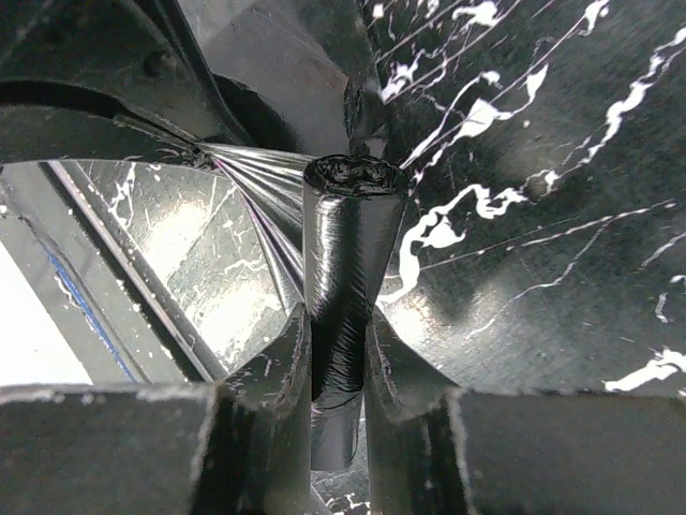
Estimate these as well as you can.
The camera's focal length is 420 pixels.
Question: What's the z-distance of the point at 133,165 from the camera, in millimeters? Roughly is fine. Just the number.
Answer: 335

Question: please estimate depth for the point at 197,178
(in millimeters) Roughly is fine. Just the number.
Answer: 305

Question: Guess how far the point at 657,153 is from the lens. (in millimeters) Roughly is fine. Just the number.
Answer: 179

Question: Could you tell me how far apart the point at 143,354 and the point at 521,351 really are, in millimeters? Roughly is fine. Just the number.
Answer: 315

Question: From this vantage point, how far off is the point at 143,354, in millimeters? Roughly is fine. Just the number.
Answer: 372

